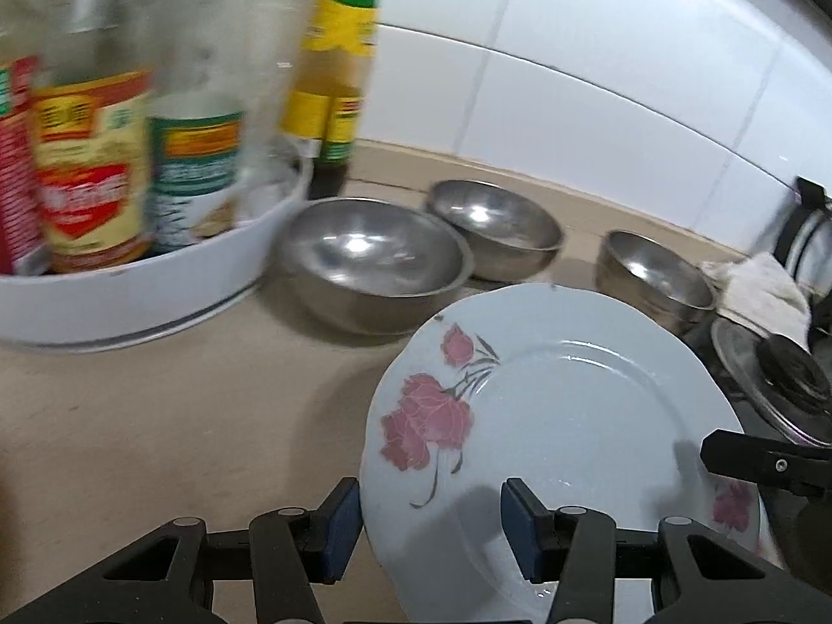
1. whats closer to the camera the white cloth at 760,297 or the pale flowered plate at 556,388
pale flowered plate
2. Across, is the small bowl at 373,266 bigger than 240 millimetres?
Nope
